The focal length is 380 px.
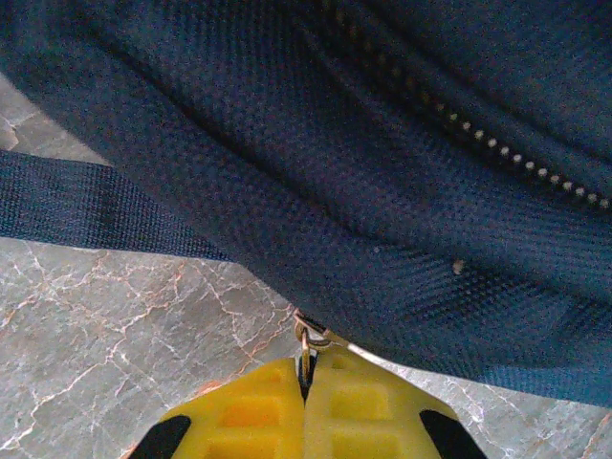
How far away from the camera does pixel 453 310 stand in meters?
0.094

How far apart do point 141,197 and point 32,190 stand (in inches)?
1.15

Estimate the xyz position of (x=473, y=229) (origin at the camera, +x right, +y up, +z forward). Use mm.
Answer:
(42, 0, 91)

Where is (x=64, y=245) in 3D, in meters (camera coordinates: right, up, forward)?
(-0.069, -0.004, 0.108)

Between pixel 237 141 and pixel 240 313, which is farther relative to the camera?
pixel 240 313

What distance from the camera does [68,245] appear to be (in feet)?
0.356

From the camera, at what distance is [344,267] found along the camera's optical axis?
86 millimetres

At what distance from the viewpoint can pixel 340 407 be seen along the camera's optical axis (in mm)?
70

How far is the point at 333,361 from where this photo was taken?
0.278ft

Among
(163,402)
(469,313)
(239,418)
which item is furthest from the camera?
(163,402)

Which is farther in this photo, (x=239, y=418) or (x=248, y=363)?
(x=248, y=363)

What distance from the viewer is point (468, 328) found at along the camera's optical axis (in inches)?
3.67

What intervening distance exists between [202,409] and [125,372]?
0.199 ft

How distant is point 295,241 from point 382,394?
0.036 metres

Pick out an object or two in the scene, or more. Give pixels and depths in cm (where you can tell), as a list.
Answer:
- metal ring (309,334)
- strap (77,206): 10.7 cm

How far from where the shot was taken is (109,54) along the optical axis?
0.085m

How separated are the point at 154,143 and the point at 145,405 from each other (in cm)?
8.1

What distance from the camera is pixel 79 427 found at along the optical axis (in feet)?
0.368
